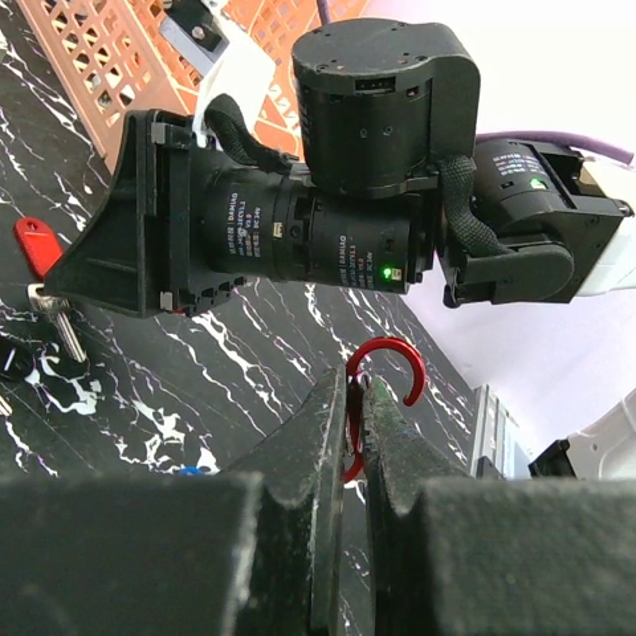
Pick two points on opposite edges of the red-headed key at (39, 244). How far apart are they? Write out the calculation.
Actual span ≈ 2.2 cm
Edge pixels: (24, 252), (56, 237)
Span in the image = √((56 − 24)² + (252 − 237)²) = 35 px
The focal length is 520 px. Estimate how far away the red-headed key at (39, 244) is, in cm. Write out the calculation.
Depth = focal length × actual span / span in the image = 520 × 2.2 / 35 = 32.7 cm
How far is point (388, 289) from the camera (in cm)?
25.5
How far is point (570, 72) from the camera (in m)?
0.655
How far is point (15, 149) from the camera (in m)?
0.343
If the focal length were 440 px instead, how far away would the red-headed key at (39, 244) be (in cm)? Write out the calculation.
Depth = focal length × actual span / span in the image = 440 × 2.2 / 35 = 27.7 cm
